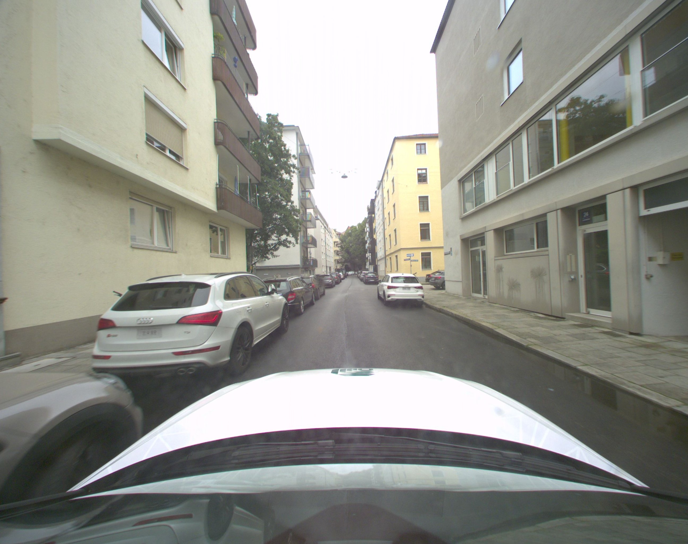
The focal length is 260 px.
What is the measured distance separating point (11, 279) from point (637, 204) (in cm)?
1175

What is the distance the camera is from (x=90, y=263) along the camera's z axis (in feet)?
19.5

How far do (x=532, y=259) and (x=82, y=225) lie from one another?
38.6 feet

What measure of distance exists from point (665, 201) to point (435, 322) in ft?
16.9

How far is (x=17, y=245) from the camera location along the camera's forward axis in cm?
466

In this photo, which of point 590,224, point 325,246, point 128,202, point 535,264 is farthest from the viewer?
point 325,246

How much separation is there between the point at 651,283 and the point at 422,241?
81.1 ft

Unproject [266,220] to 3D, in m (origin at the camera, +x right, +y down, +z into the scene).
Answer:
(-5.48, -3.29, 17.03)

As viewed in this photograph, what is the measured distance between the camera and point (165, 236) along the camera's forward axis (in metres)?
8.97

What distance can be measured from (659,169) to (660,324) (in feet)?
9.79

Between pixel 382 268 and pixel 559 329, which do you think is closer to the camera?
pixel 559 329

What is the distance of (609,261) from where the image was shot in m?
5.41

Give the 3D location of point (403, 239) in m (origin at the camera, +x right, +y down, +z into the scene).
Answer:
(6.23, -3.51, 29.54)

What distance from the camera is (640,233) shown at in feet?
16.9

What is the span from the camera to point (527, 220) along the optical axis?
328 inches

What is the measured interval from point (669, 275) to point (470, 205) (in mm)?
8102

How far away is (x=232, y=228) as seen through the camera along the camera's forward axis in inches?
529

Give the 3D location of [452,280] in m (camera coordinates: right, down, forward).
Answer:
(5.85, 0.57, 14.56)

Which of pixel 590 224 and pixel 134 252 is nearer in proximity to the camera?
pixel 590 224

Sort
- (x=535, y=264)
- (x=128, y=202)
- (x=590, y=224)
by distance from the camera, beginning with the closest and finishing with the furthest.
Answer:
(x=590, y=224)
(x=128, y=202)
(x=535, y=264)

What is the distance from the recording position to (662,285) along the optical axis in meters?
5.15

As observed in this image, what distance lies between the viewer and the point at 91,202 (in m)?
5.99

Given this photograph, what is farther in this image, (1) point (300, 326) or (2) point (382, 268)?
(2) point (382, 268)
